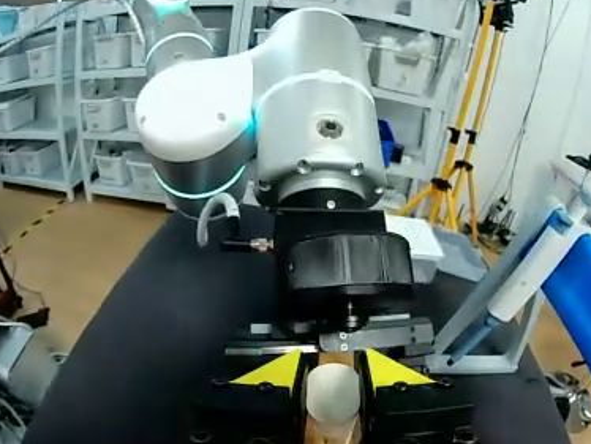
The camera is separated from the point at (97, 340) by 38.8 cm.
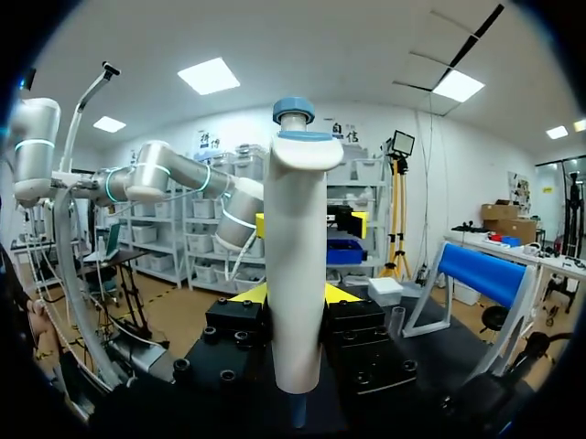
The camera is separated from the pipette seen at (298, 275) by 7.2 cm.
